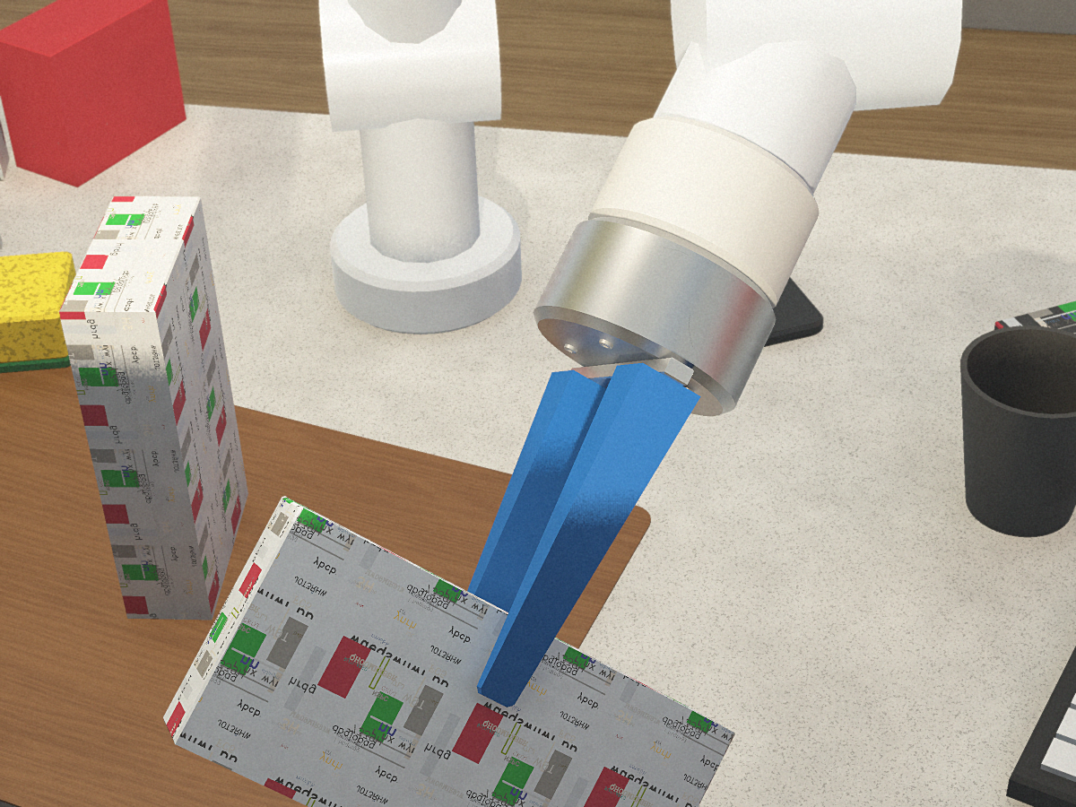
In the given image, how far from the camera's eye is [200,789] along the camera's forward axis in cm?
76.3

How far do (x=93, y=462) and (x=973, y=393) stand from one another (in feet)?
1.28

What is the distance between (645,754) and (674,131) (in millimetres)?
211

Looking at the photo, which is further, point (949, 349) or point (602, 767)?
point (949, 349)

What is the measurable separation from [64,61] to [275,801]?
549 mm

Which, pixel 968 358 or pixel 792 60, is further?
pixel 968 358

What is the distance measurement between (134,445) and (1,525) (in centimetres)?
15.5

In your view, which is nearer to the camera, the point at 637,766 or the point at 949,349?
the point at 637,766

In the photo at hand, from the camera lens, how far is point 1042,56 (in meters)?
3.33

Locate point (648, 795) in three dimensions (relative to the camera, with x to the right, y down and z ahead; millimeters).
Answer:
(37, 132, 625)

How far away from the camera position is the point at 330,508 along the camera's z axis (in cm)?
90.4

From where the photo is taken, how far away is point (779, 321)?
3.311ft

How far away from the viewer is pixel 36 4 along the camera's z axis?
143.00 inches

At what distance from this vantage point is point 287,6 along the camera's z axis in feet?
11.77

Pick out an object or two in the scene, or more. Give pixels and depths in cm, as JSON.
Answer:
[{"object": "cup", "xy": [1016, 443], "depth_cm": 83.4}]

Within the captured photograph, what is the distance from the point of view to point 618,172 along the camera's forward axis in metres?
0.64

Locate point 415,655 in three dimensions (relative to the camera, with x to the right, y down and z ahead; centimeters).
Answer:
(-4.0, 8.1, 59.8)

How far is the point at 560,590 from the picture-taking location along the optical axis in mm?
601
